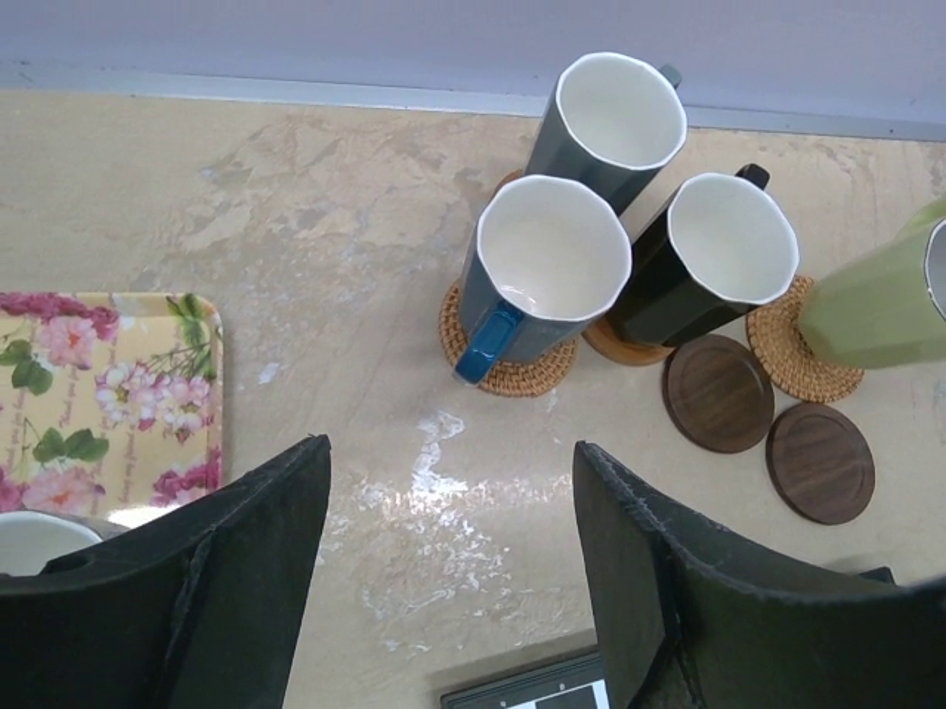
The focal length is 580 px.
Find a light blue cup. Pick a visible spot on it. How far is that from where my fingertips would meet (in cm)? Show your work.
Where the fingertips would meet: at (450, 454), depth ≈ 14.8 cm
Light blue cup: at (547, 266), depth ≈ 30.9 cm
Ahead = object depth - fingertip depth = 30.9 - 14.8 = 16.1 cm
Right of the fingertips ≈ 4.3 cm
Down from the fingertips ≈ -7.4 cm
Straight-line distance = sqrt(ahead^2 + right^2 + down^2) = sqrt(16.1^2 + 4.3^2 + (-7.4)^2) = 18.2 cm
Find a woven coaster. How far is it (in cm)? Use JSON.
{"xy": [806, 377], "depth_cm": 44.3}
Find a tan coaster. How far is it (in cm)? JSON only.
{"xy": [602, 338], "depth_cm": 41.3}
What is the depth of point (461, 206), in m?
0.429
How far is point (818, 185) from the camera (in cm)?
51.5
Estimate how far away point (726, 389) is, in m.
0.424
